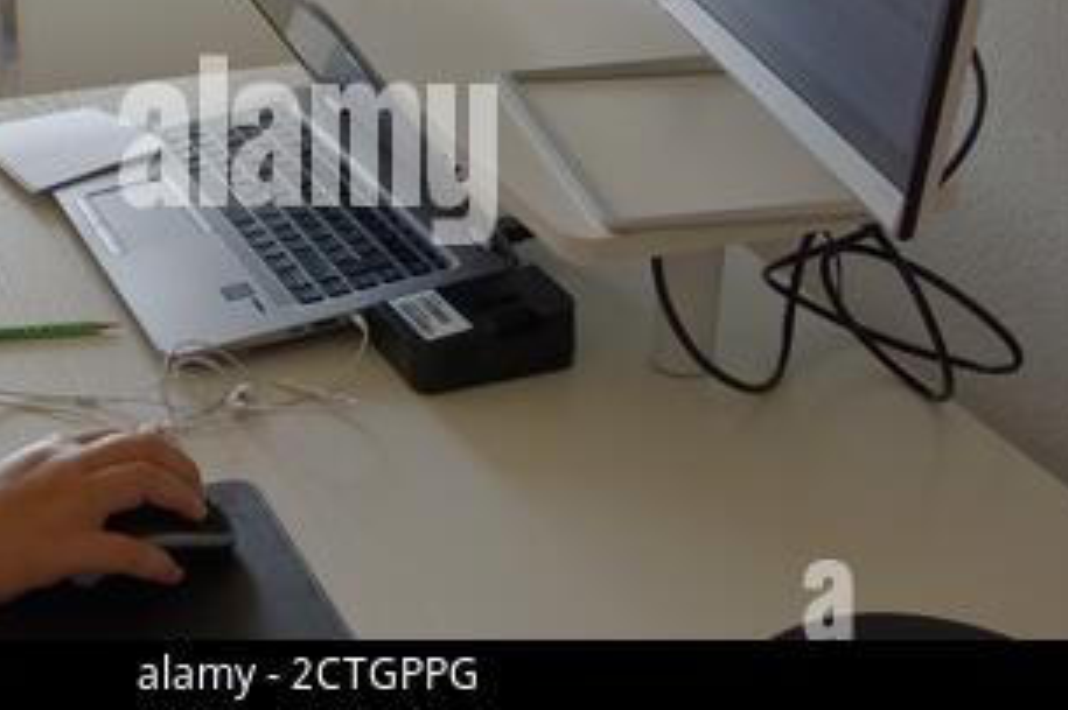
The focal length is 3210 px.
Any idea how far the open laptop at (267,194) is from the white cable at (127,407), in m? Number only. -> 0.29
